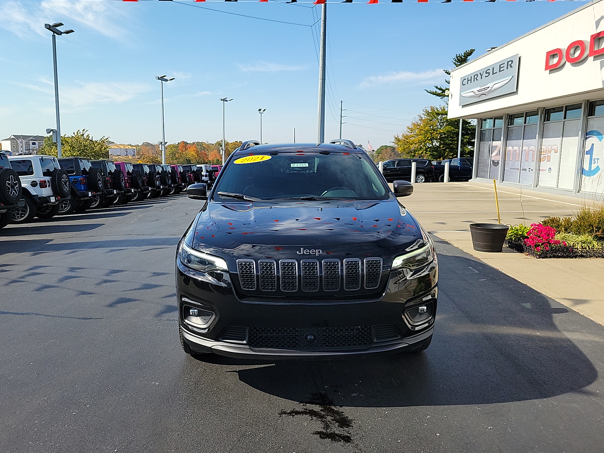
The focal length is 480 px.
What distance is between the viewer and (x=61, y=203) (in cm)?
1574

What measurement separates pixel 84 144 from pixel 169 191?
33533 mm

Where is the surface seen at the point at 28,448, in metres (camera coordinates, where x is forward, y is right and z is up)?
(2.59, -1.50, -1.22)

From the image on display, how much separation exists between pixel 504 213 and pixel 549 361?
36.9ft

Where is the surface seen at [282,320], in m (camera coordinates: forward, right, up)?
(2.87, -0.12, -0.57)

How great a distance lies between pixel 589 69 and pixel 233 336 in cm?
1709

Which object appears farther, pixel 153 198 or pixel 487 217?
pixel 153 198

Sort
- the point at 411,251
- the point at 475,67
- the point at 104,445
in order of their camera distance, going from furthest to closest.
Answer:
the point at 475,67 > the point at 411,251 > the point at 104,445

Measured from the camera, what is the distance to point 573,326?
461cm

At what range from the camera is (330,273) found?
2.92 metres

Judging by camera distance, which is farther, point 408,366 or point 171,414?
point 408,366

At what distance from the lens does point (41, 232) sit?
456 inches

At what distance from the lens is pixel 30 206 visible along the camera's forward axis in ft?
45.4

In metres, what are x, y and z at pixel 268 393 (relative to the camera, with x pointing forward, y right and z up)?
(3.23, -0.23, -1.14)

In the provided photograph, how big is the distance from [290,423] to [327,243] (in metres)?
1.12

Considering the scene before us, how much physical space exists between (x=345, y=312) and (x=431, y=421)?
84 cm

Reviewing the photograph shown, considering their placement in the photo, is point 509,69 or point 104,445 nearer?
point 104,445

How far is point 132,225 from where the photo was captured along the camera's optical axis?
41.9 ft

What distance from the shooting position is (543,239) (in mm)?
7789

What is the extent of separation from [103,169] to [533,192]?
59.0 feet

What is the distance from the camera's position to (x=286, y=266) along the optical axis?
9.56 feet

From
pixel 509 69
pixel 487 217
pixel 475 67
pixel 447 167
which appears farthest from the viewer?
pixel 447 167

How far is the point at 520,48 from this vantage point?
2010 cm
